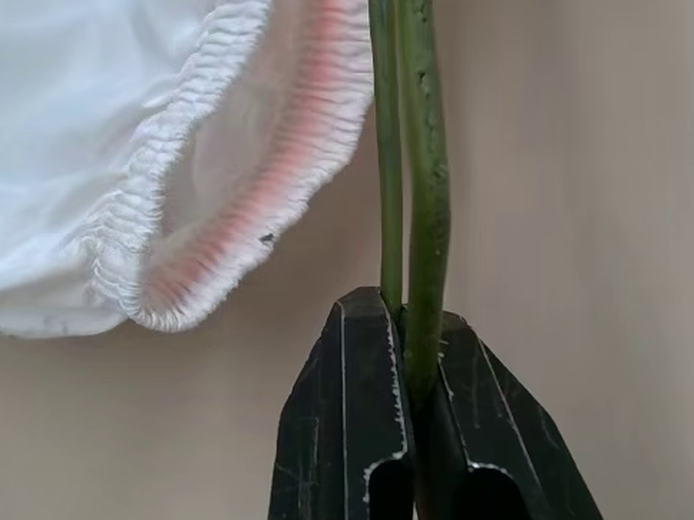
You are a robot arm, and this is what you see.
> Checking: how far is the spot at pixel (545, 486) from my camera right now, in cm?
Around 5.7 centimetres
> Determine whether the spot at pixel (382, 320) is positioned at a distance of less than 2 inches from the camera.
No
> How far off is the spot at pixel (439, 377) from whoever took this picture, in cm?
Around 6.8 centimetres
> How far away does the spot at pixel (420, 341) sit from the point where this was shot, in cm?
Around 6.9 centimetres
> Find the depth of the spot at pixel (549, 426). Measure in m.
Around 0.063 metres
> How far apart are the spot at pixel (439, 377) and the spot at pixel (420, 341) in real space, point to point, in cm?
Around 0.5 centimetres
